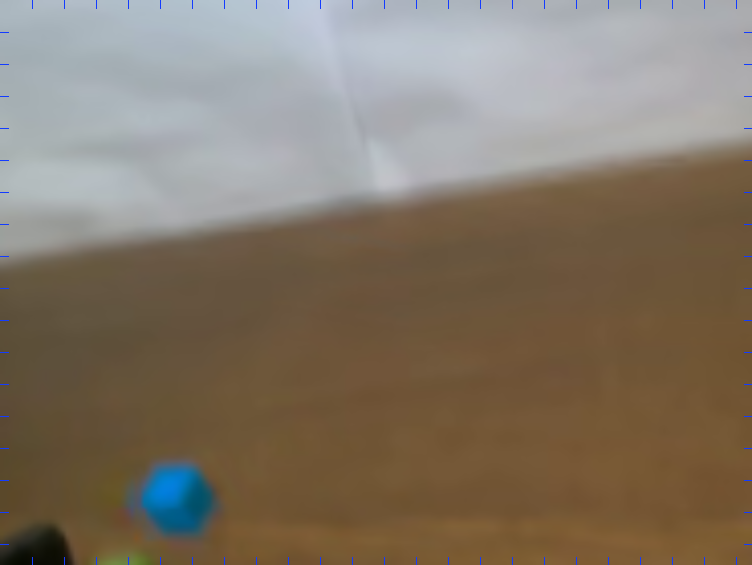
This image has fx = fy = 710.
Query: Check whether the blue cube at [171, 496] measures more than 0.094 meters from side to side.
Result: No
